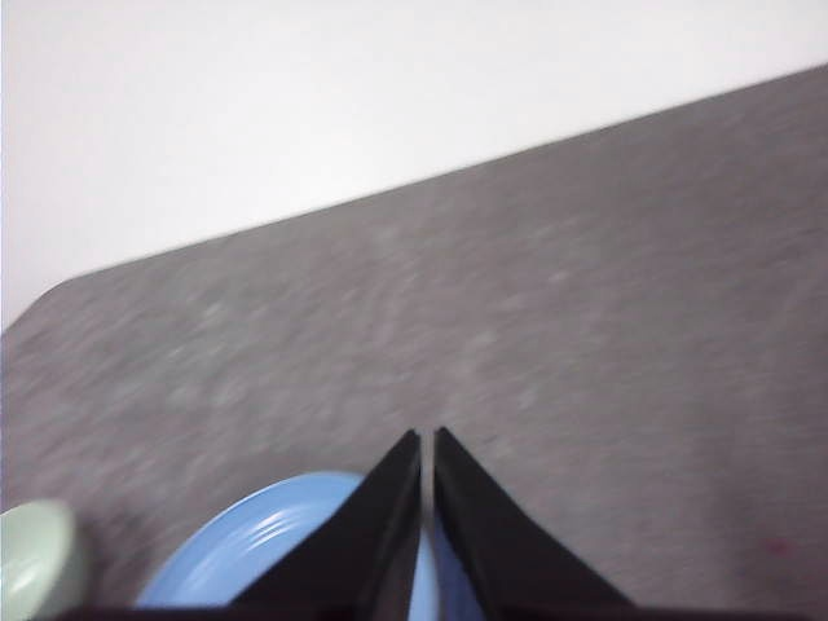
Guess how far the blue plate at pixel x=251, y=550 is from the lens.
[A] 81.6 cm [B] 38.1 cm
[B] 38.1 cm
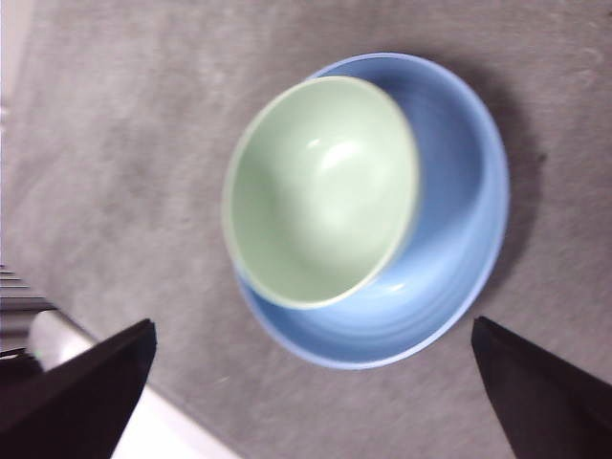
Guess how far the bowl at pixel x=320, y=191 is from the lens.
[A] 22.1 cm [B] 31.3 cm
[B] 31.3 cm
